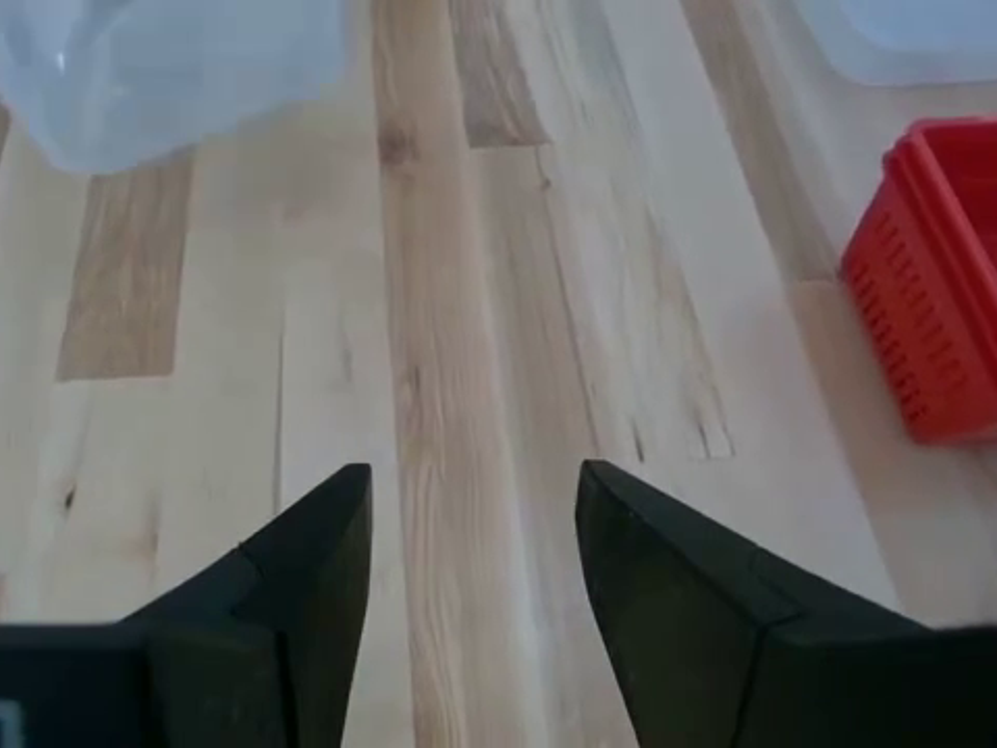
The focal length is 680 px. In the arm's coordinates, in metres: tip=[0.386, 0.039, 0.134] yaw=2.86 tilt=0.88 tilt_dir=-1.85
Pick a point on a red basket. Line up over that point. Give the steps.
Red basket: pixel (954, 262)
Going straight down, the gripper lands at: (444, 642)
Gap right in the image ≈ 0.173 m
Gap up in the image ≈ 0.111 m
Image right, in the arm's axes = (cos(yaw), sin(yaw)) = (cos(2.86), sin(2.86)) = (-0.961, 0.278)
Image up, in the arm's axes = (-sin(yaw), cos(yaw)) = (-0.278, -0.961)
Move = gap right × image right + gap up × image up = 0.173 × (-0.961, 0.278) + 0.111 × (-0.278, -0.961) = (-0.197, -0.059) m
New position = tip + move = (0.386, 0.039) + (-0.197, -0.059) = (0.189, -0.020) m
Length of the move = √((-0.197)² + (-0.059)²) = 0.206 m
Lined up before moving (within 0.02 m)? 0.206 ≥ 0.02, so no
